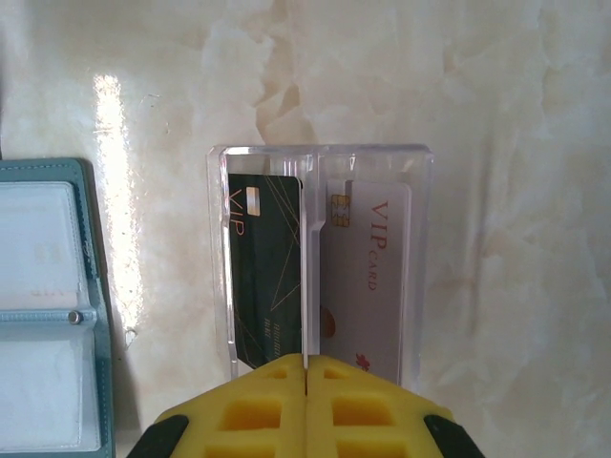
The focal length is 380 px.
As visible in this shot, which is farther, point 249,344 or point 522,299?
point 522,299

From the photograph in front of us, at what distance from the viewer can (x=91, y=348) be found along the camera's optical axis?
0.591 ft

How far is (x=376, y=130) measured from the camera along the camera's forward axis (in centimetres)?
16.9

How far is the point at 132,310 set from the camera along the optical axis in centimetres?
18.8

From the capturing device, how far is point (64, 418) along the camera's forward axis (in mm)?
175

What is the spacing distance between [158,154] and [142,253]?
4.9 centimetres

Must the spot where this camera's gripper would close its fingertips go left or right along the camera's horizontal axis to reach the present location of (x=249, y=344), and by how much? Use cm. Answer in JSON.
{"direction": "left", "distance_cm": 2.4}

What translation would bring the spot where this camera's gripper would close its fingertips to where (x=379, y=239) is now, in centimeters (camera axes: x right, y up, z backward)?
(2.4, 3.3, -3.0)

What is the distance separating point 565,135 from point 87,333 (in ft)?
0.789

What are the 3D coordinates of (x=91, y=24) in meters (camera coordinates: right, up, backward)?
(-0.094, 0.091, -0.162)

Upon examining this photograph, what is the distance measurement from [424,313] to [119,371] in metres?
0.160

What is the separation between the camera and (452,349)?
7.42 inches

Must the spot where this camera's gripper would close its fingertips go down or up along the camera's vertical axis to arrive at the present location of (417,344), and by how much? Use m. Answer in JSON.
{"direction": "down", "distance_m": 0.020}

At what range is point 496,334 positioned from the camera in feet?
0.611

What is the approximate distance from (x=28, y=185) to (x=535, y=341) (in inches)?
9.99

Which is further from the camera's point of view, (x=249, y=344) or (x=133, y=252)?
(x=133, y=252)

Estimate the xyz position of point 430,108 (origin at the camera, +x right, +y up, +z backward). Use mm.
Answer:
(55, 56, -166)

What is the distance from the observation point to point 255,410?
0.234ft

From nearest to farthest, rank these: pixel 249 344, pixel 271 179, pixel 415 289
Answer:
1. pixel 271 179
2. pixel 249 344
3. pixel 415 289

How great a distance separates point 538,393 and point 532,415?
13 mm

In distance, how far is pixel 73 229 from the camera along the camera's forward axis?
0.173 meters

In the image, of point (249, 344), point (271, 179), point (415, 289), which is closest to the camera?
point (271, 179)

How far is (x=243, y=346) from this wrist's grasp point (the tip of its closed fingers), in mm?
74

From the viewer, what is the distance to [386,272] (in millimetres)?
124

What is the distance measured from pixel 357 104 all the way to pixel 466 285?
0.101 m

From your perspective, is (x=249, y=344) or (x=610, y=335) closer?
(x=249, y=344)

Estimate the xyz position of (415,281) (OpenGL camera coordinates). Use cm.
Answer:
(5.3, -2.3, -18.0)
